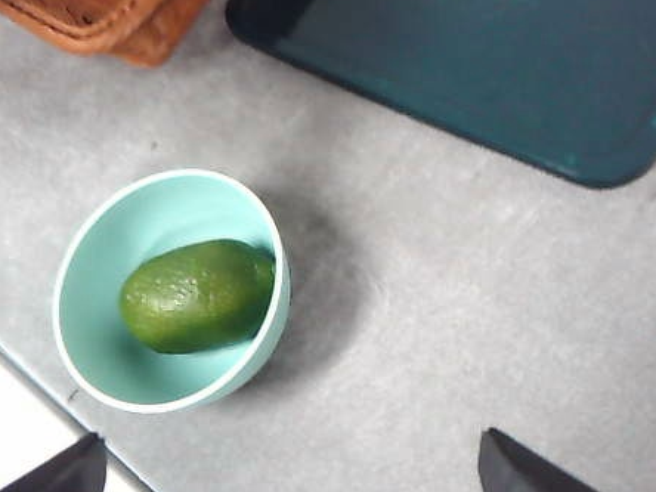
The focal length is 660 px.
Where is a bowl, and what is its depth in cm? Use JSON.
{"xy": [96, 287], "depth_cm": 34.2}
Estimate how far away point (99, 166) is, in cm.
42.3
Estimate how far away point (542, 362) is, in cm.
29.7
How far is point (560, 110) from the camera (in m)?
0.327
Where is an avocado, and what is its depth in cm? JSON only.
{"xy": [200, 294], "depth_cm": 30.8}
